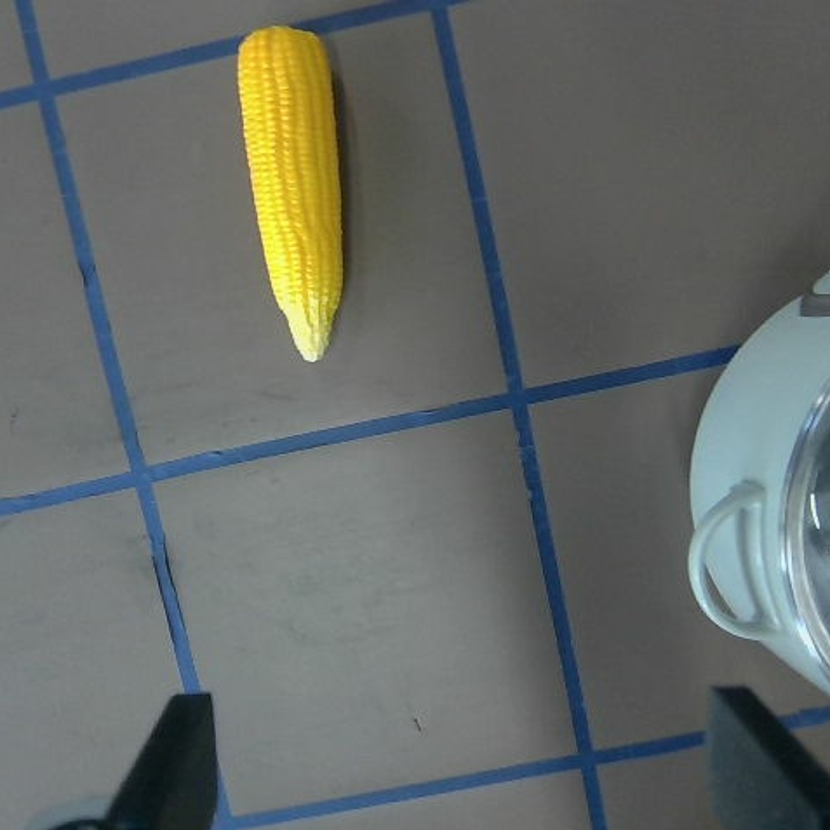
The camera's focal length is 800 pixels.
To point straight at the corn @ 284,61, the robot's hand shifts in its camera picture up.
In the gripper's forward direction, the gap from the tips to the corn @ 284,61 measures 295 mm.
The corn @ 284,61 lies to the gripper's left.
